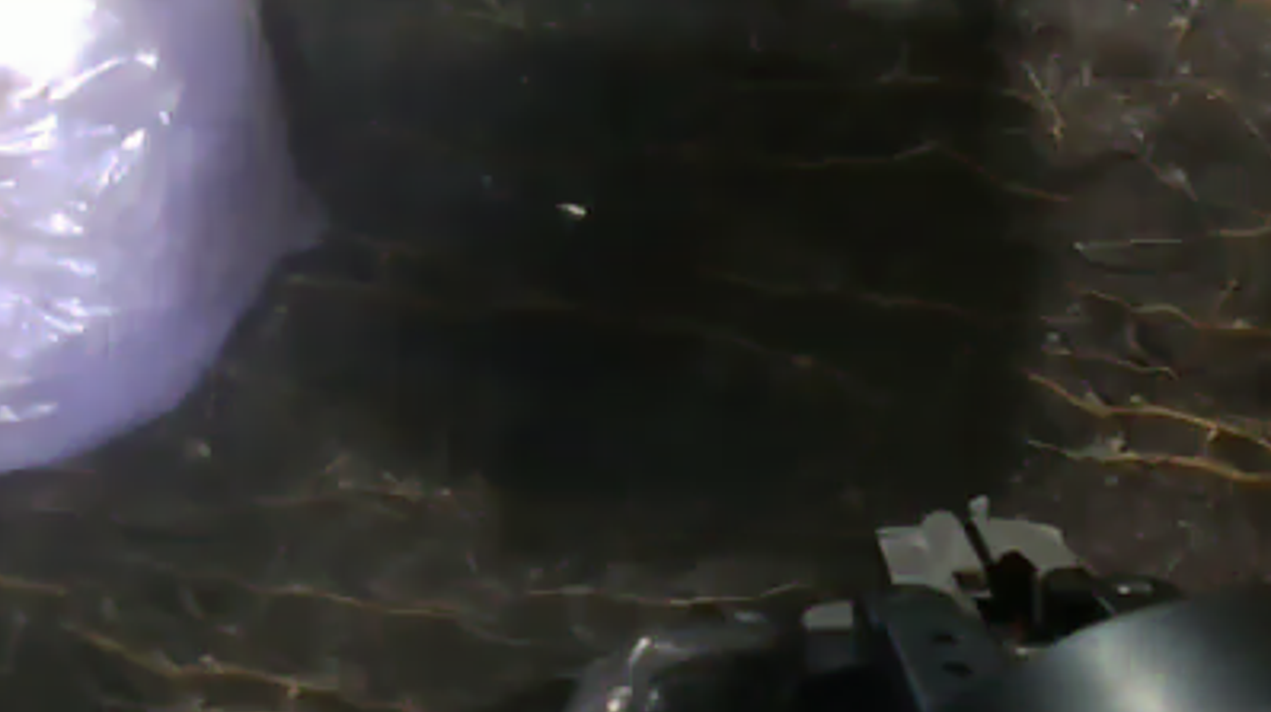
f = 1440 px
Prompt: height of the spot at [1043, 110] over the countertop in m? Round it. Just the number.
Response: 0.00

